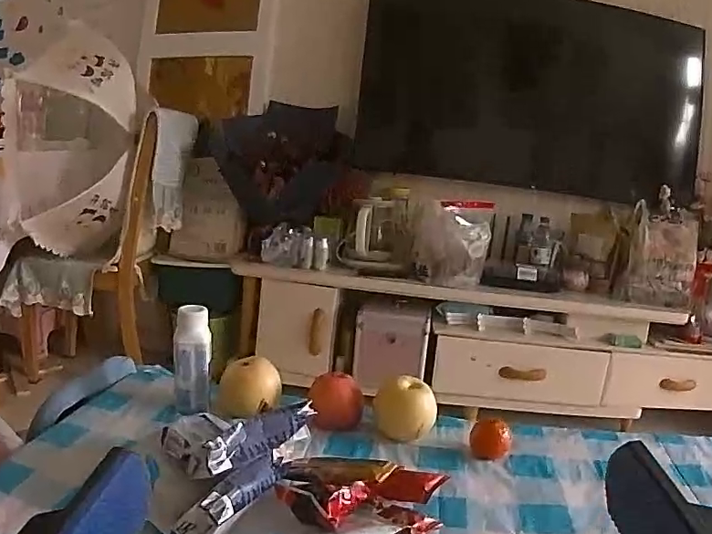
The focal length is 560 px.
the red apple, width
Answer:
roughly 7.0cm
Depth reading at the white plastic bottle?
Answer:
roughly 68.1cm
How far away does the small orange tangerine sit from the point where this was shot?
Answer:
roughly 64.9cm
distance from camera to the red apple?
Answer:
roughly 68.4cm
